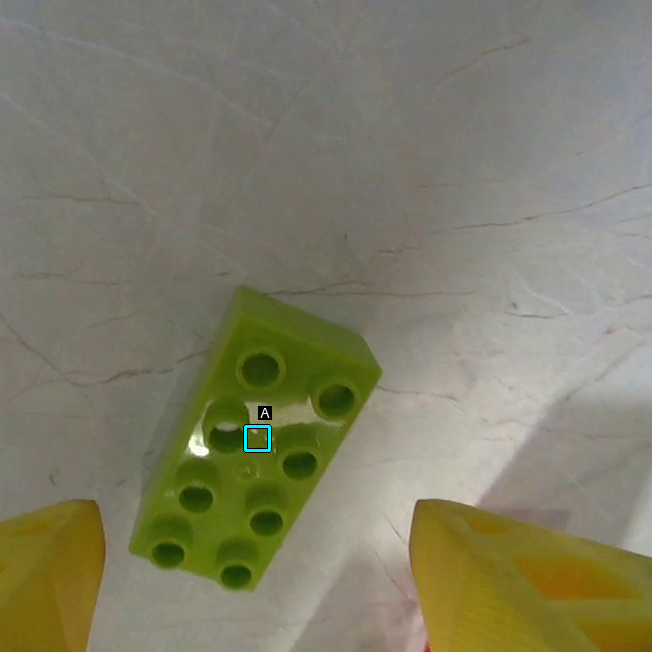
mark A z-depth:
0.108 meters
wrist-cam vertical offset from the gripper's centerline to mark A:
up 0.005 meters
